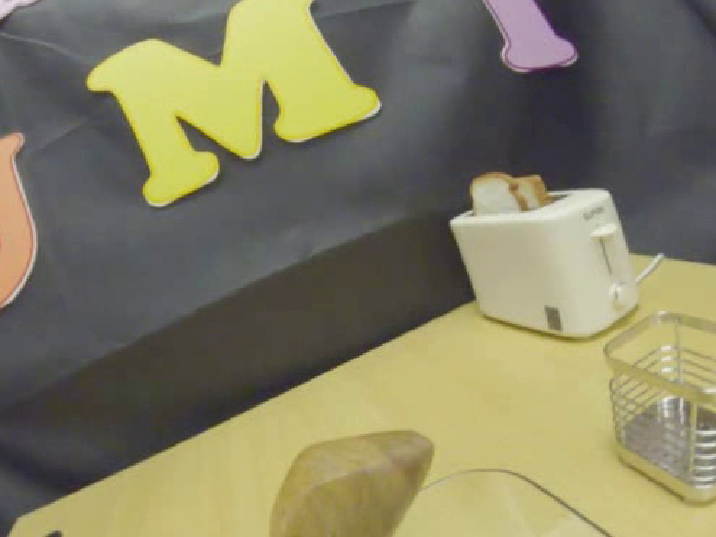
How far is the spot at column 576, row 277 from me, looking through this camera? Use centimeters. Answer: 49.8
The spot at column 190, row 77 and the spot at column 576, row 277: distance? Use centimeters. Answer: 61.3
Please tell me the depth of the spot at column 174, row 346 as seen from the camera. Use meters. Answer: 0.672
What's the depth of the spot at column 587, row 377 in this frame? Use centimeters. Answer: 43.8
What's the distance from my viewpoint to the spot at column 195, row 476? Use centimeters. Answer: 50.5
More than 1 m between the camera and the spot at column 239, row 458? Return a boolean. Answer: false
